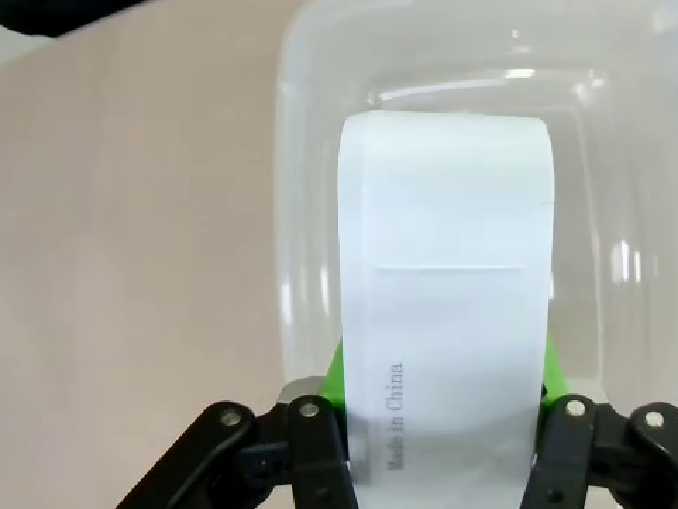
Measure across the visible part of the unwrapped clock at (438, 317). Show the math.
Real span ≈ 4.2 cm
Edges: (341, 317), (547, 317)
Span in pixels = 547 - 341 = 206 px
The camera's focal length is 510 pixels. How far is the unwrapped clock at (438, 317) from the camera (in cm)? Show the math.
Distance = focal length × real span / span in pixels = 510 × 4.2 / 206 = 10.4 cm
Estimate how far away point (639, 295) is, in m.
0.300
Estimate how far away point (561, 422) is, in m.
0.095
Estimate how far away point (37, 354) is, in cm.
33.6
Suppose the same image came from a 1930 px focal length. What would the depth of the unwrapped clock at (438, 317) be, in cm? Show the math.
Distance = focal length × real span / span in pixels = 1930 × 4.2 / 206 = 39.3 cm
